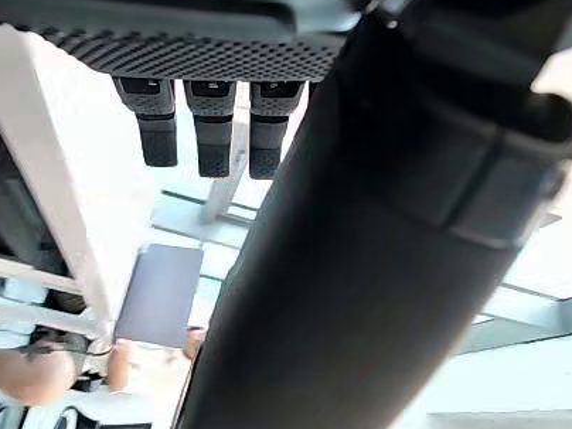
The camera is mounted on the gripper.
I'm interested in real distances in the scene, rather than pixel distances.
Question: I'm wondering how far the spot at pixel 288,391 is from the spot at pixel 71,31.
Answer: 6.2 centimeters

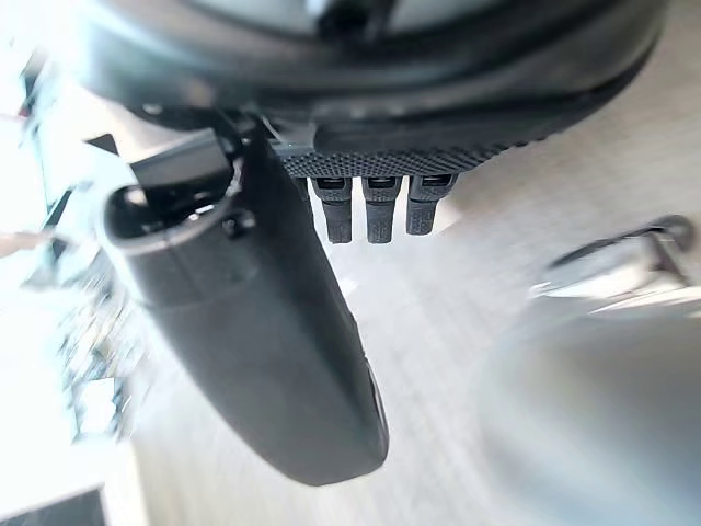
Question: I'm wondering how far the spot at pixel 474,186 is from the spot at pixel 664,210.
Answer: 28.9 centimeters

